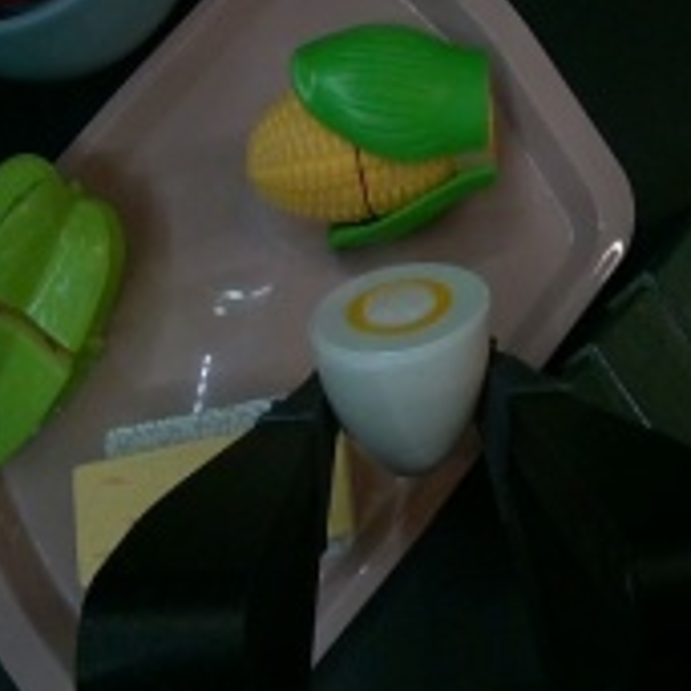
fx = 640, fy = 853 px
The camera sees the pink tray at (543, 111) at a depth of two hundred eight millimetres.
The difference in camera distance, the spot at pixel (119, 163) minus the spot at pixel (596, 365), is forty-five millimetres.
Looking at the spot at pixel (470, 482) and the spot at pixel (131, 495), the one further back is the spot at pixel (470, 482).
